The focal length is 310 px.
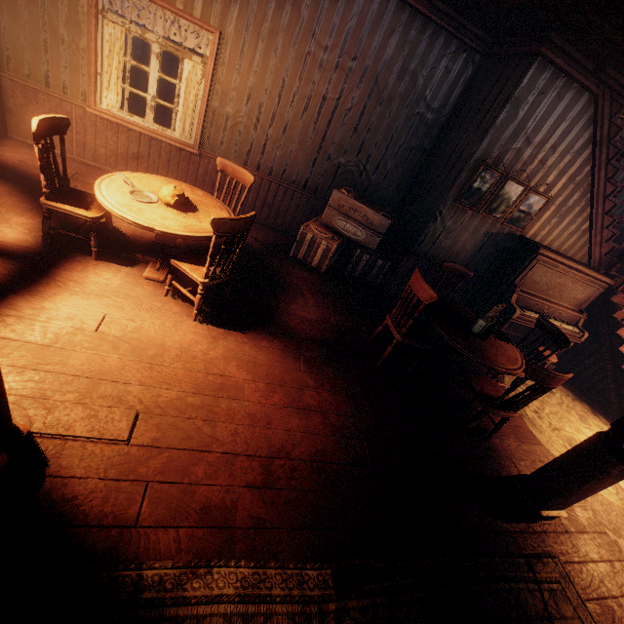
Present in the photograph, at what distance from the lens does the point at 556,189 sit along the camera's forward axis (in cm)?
502

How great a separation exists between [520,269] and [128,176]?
19.4 feet

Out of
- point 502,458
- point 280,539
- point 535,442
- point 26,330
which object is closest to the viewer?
point 280,539

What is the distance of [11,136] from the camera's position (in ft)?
15.7

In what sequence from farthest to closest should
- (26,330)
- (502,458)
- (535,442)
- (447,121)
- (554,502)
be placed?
1. (447,121)
2. (535,442)
3. (502,458)
4. (554,502)
5. (26,330)

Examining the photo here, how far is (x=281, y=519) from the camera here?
219 cm

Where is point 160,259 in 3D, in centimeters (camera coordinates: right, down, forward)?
(-177, -61, 365)

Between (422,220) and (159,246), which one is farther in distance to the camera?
(422,220)

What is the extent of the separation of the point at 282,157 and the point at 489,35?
3.54 metres

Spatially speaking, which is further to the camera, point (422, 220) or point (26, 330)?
point (422, 220)

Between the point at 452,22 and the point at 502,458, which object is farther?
the point at 452,22

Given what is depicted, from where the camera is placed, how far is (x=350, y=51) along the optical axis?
465 cm

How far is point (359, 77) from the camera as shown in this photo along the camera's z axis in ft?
15.9

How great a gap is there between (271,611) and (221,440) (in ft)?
3.56

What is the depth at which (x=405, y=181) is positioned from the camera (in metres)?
5.95

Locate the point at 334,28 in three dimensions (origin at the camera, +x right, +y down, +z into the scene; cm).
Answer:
(33, -406, 447)

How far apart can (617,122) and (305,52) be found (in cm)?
454

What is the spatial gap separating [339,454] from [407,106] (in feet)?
17.8

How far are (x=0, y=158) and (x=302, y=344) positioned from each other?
482cm

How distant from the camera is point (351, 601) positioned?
196 centimetres

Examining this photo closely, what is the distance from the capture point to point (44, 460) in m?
1.91

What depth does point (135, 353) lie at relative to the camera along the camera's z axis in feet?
8.99

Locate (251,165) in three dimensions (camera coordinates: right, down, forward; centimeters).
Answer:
(-106, -256, 545)
